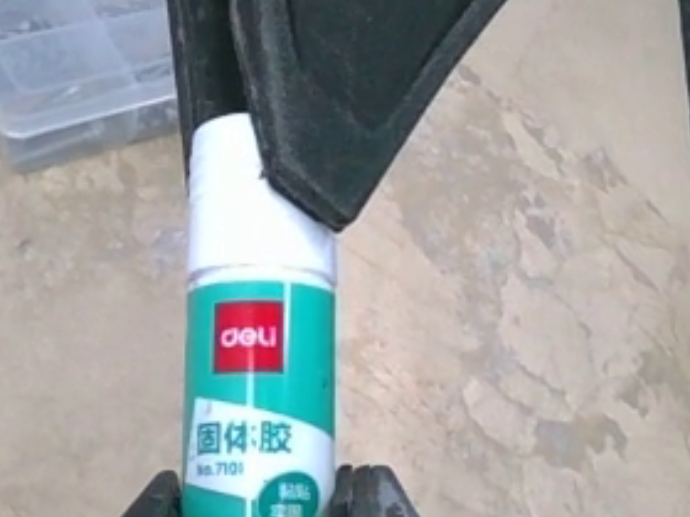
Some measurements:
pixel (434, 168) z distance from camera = 58.1 centimetres
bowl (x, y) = Can't see any bowl
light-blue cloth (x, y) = No light-blue cloth in this image
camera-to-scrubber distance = Not found
